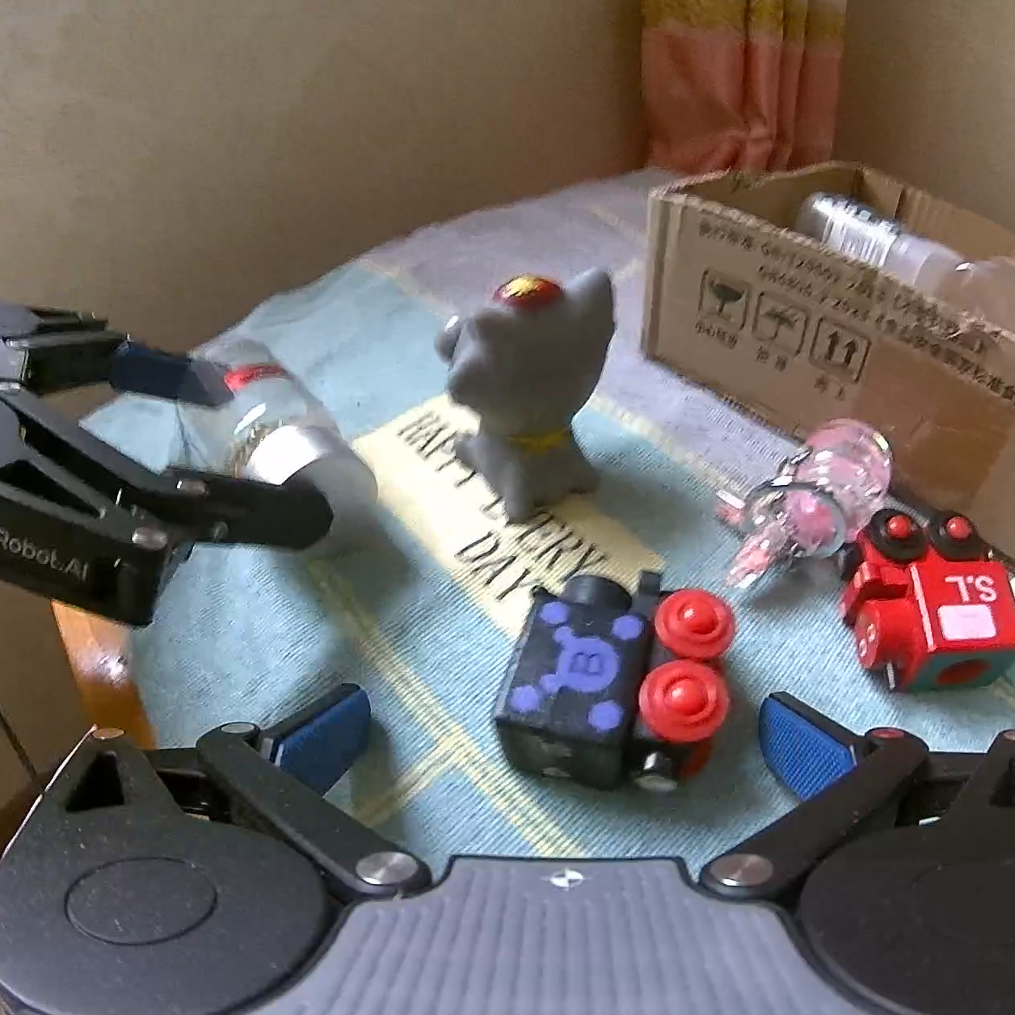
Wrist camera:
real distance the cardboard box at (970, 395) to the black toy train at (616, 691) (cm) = 14.8
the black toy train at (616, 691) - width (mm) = 49
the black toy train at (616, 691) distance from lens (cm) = 12.6
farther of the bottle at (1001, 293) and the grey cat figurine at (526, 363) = bottle
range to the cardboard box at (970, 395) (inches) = 6.2
